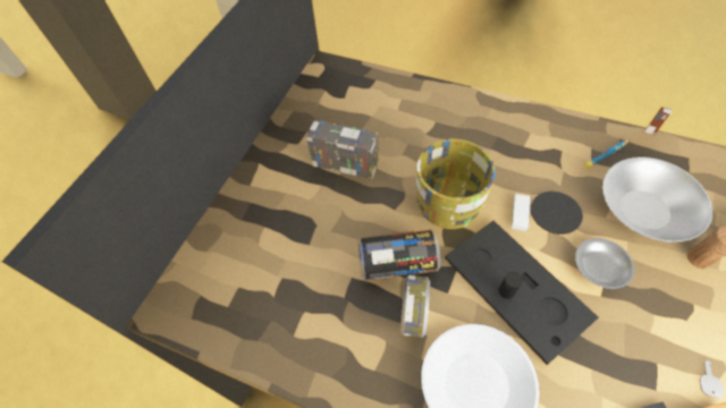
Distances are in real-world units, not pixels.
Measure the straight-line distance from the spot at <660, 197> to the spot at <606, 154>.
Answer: 0.116 metres
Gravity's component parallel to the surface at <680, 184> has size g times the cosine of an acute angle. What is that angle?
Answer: 47°
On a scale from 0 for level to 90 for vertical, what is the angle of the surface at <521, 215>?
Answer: 0°
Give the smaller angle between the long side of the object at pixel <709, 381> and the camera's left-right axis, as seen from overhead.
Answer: 76°
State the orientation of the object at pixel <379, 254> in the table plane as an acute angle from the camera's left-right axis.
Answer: 6°
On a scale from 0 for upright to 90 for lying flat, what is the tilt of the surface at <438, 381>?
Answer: 59°
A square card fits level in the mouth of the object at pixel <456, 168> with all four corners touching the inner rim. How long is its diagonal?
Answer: 0.115 metres
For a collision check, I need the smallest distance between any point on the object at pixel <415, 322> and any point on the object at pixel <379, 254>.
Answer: 0.012 metres
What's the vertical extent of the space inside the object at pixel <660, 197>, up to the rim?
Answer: 0.037 metres
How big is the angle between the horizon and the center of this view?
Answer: 57°
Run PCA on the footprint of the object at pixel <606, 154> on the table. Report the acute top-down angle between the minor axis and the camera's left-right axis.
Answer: 62°
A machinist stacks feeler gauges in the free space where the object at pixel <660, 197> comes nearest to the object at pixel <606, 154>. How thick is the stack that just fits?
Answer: 0.046 metres
